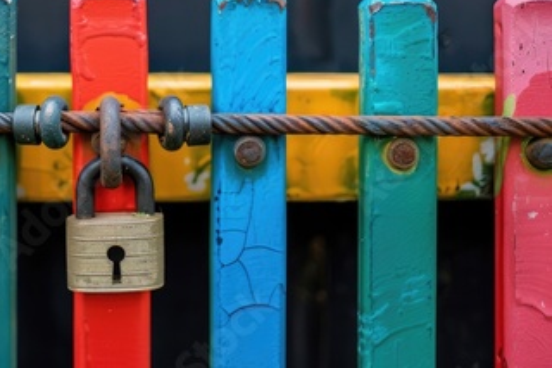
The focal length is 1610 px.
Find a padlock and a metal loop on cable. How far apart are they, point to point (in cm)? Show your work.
Padlock: pixel (114, 237), depth ≈ 84.1 cm
Metal loop on cable: pixel (111, 144), depth ≈ 83.5 cm
Offset in the image plane ≈ 4.9 cm
Depth offset = 84.1 − 83.5 = 0.6 cm
Total distance = √(offset in the image plane² + depth offset²) = √(4.9² + 0.6²) = 4.9 cm
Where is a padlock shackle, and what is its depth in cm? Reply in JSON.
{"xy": [130, 171], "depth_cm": 85.7}
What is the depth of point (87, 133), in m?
0.862
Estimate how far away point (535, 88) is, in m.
0.889
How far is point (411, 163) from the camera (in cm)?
88.2
